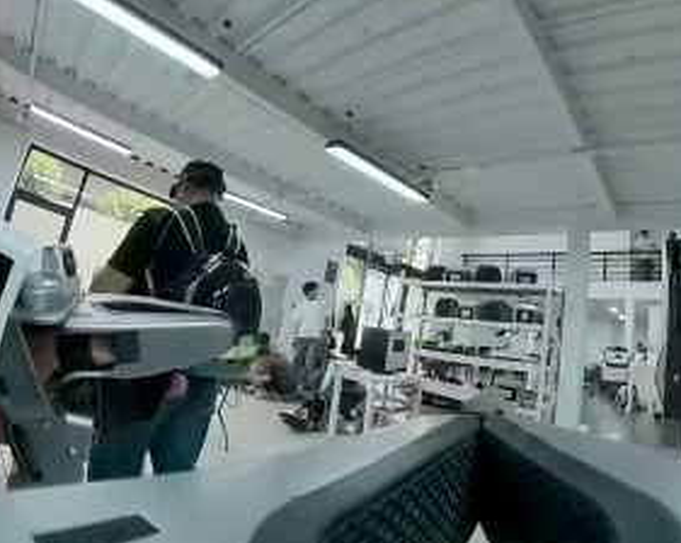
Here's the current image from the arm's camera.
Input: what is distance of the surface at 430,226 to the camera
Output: Roughly 481 centimetres.
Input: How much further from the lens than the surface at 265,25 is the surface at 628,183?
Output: Roughly 48 centimetres.
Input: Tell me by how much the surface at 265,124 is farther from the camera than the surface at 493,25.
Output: Roughly 200 centimetres.
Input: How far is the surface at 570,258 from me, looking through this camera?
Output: Roughly 346 centimetres.
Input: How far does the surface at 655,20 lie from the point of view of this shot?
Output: Roughly 110 centimetres.
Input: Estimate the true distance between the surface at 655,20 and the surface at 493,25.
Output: Roughly 88 centimetres.
